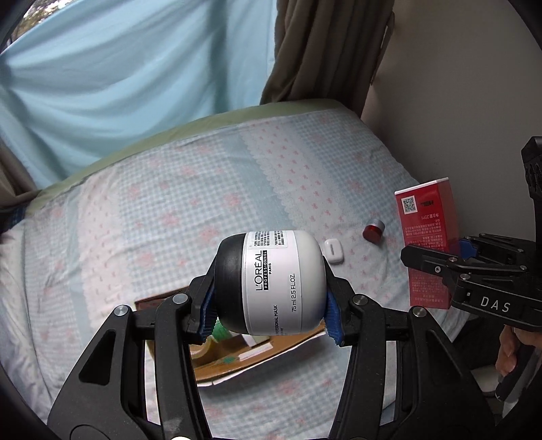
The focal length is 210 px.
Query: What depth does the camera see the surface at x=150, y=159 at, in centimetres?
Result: 55.2 centimetres
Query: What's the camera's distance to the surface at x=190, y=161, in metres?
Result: 0.564 metres
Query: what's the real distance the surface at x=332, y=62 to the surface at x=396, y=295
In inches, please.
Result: 33.5 inches
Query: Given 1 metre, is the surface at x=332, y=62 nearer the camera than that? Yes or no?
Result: yes
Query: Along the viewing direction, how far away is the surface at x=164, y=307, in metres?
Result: 0.065 metres
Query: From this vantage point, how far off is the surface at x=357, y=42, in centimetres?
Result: 60.9 centimetres
